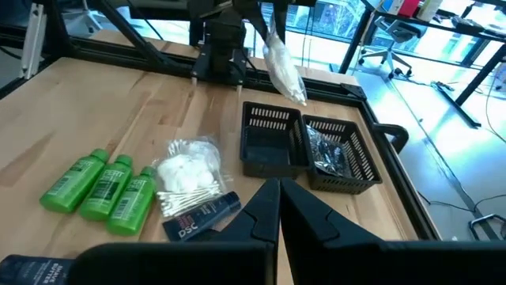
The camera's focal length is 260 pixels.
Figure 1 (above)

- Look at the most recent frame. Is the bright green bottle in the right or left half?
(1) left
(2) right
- 1
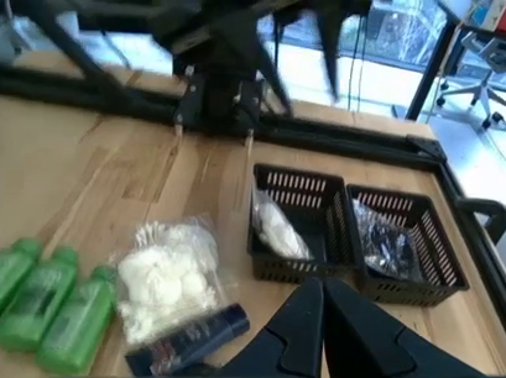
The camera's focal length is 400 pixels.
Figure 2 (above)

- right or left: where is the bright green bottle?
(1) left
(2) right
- 1
